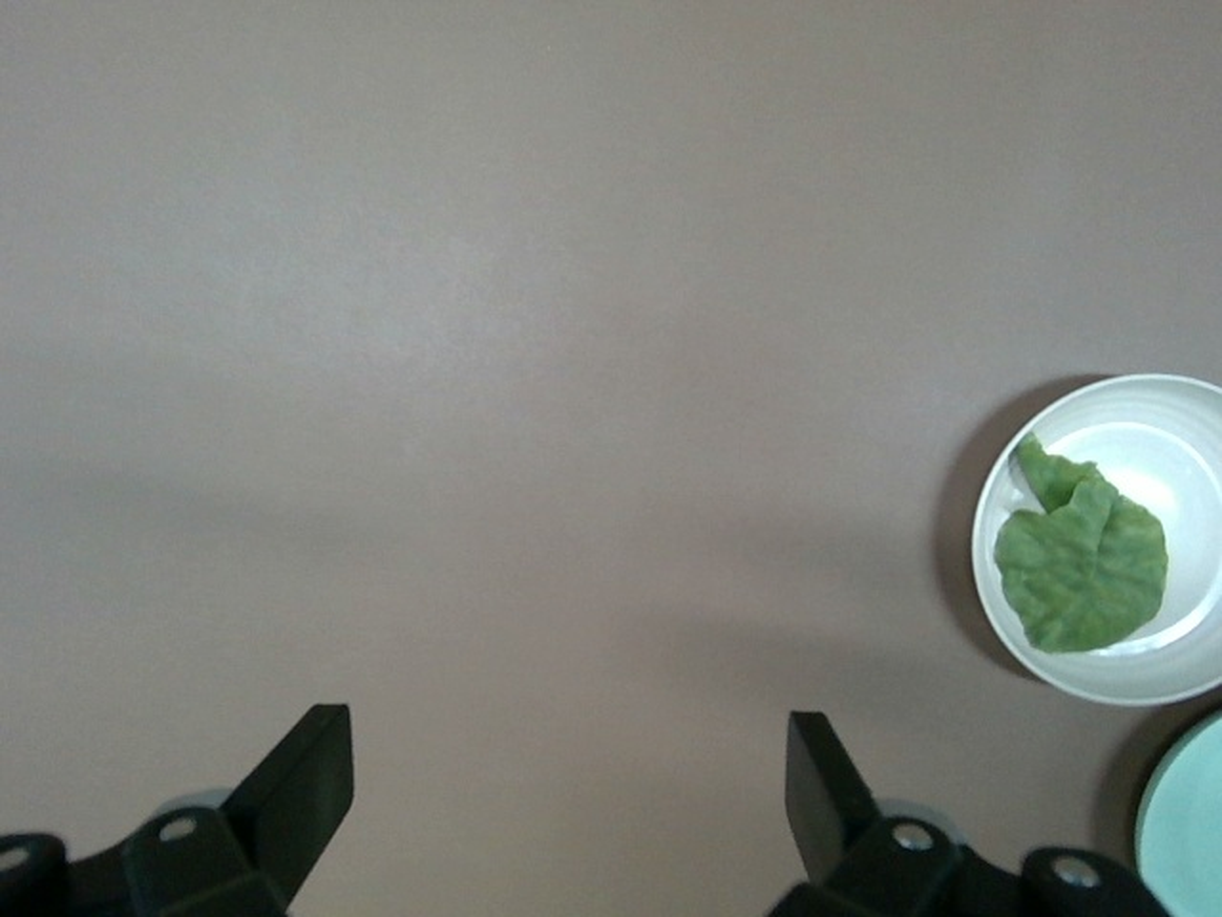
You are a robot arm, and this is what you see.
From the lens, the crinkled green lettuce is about 44.1 centimetres away.
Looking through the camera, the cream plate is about 44.5 centimetres away.
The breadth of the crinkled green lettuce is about 10.5 centimetres.
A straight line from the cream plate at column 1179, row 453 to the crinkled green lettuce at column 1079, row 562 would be 9.1 centimetres long.
